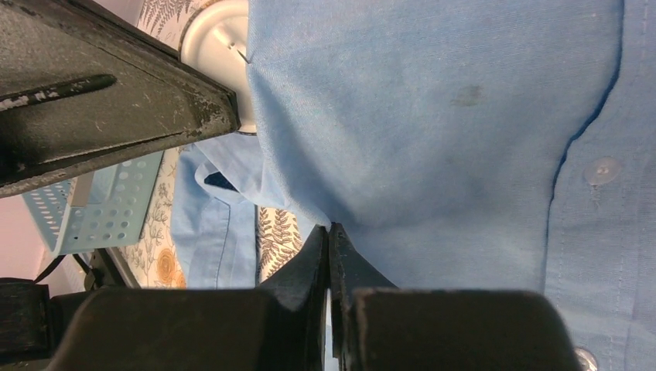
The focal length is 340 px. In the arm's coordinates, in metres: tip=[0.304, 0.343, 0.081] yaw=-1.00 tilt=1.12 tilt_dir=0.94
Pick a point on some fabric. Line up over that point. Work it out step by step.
Fabric: pixel (429, 100)
Going straight down, the gripper lands at: (364, 230)
Gap right in the picture: about 0.041 m
Gap up in the picture: about 0.057 m
Picture right, in the arm's axes = (cos(yaw), sin(yaw)) = (cos(-1.00), sin(-1.00)) = (0.540, -0.841)
Picture up, in the arm's axes = (-sin(yaw), cos(yaw)) = (0.841, 0.540)
Move = gap right * picture right + gap up * picture up = 0.041 * (0.540, -0.841) + 0.057 * (0.841, 0.540) = (0.070, -0.004) m
Goal = tip + move = (0.304, 0.343) + (0.070, -0.004) = (0.374, 0.339) m
Length of the move = sqrt(0.070^2 + (-0.004)^2) = 0.070 m
Lined up already (within 0.02 m)? 0.070 >= 0.02, so no
